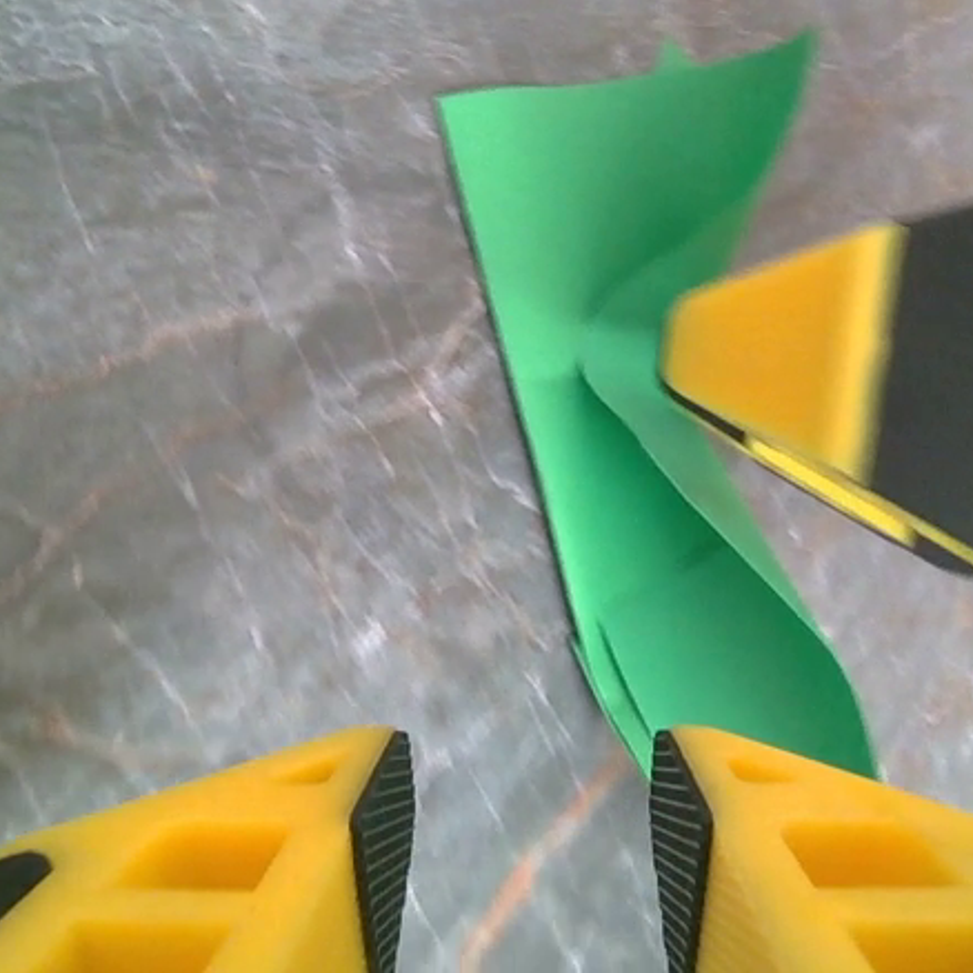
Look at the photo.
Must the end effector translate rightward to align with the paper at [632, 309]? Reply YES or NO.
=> YES
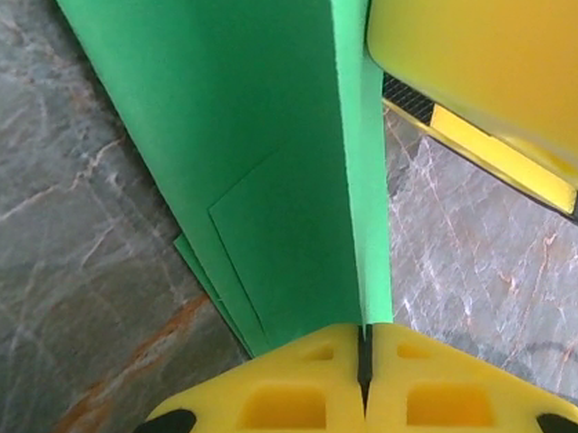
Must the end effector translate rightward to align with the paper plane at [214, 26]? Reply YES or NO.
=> NO
